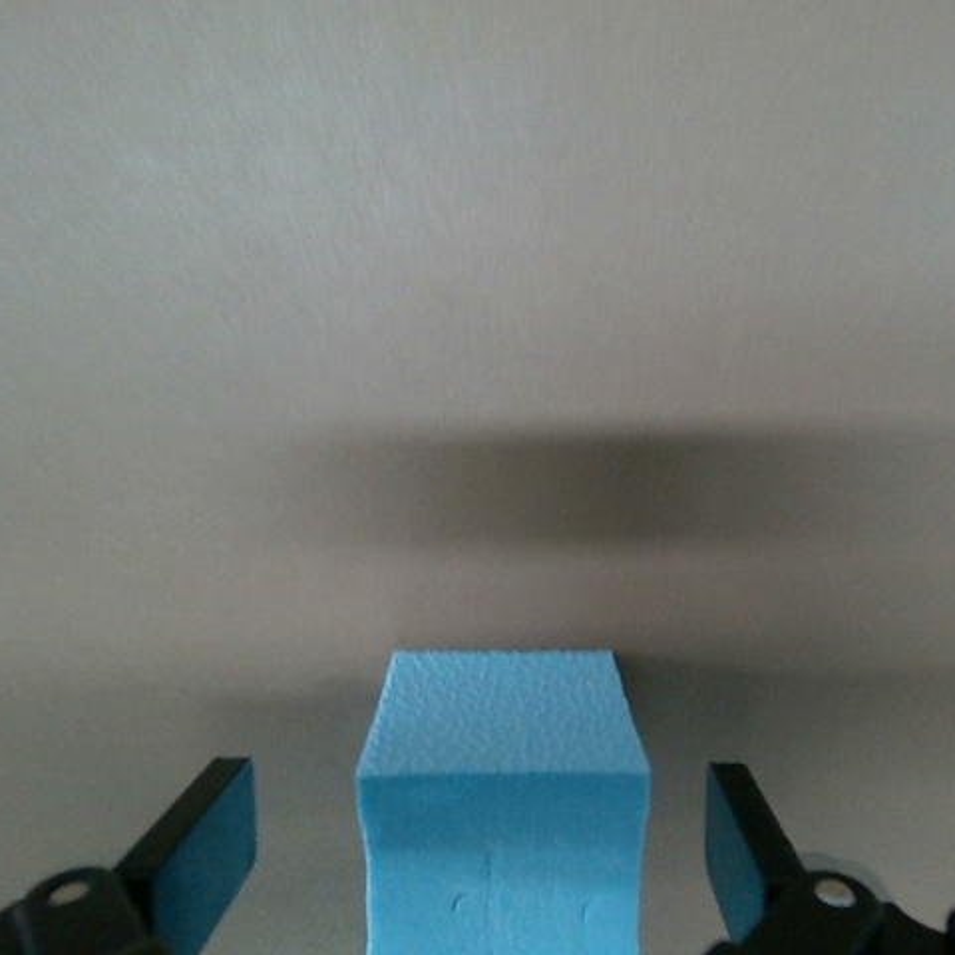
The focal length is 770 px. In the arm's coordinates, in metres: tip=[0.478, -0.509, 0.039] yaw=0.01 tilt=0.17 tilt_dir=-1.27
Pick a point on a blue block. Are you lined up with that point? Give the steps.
Blue block: pixel (502, 816)
Where the gripper would land: (483, 777)
Gap right in the image ≈ 0.004 m
Gap up in the image ≈ 0.001 m
Image right, in the arm's axes = (cos(yaw), sin(yaw)) = (cos(0.01), sin(0.01)) = (1.000, 0.010)
Image up, in the arm's axes = (-sin(yaw), cos(yaw)) = (-0.010, 1.000)
Move = gap right × image right + gap up × image up = 0.004 × (1.000, 0.010) + 0.001 × (-0.010, 1.000) = (0.004, 0.001) m
Target = tip + move = (0.478, -0.509) + (0.004, 0.001) = (0.482, -0.508) m
Length of the move = √(0.004² + 0.001²) = 0.004 m
Lined up (within 0.02 m)? 0.004 < 0.02, so yes
